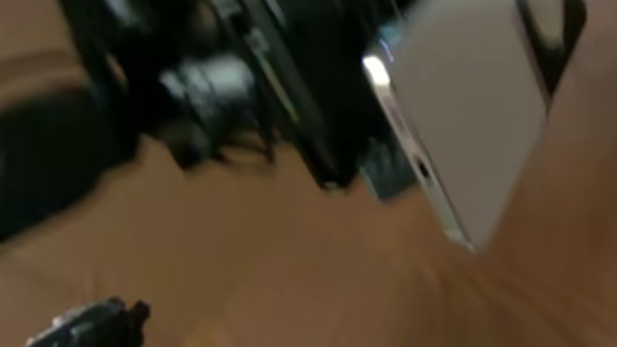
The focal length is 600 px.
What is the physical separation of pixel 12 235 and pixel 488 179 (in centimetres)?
21.5

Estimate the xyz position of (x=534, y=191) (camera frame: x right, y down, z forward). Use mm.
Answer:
(191, 16, 488)

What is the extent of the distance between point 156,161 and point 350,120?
725 millimetres

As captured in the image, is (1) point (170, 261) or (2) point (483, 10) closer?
(2) point (483, 10)

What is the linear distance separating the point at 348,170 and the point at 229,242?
74.2 centimetres

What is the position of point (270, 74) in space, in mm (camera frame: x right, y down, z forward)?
(-14, -39, 239)

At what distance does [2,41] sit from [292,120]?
29.82 inches

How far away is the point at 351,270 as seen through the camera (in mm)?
688

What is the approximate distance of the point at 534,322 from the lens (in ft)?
1.36

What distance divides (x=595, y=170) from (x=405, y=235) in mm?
236

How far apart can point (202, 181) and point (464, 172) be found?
0.81m

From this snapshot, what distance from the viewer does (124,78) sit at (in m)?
0.30

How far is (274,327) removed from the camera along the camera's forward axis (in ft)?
2.56

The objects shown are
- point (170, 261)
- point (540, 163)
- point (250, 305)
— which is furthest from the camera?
point (170, 261)

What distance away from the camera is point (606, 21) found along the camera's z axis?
0.53 metres

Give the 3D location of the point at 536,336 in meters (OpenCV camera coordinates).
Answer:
(0.158, 0.114, 0.406)

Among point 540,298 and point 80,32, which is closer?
point 80,32

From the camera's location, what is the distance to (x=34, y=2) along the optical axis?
2.856 feet

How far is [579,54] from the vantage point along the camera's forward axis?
0.54 meters

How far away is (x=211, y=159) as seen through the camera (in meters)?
0.31

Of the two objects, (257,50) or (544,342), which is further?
(544,342)

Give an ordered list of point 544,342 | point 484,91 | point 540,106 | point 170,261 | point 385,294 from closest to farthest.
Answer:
point 484,91
point 540,106
point 544,342
point 385,294
point 170,261

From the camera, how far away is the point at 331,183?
0.27m
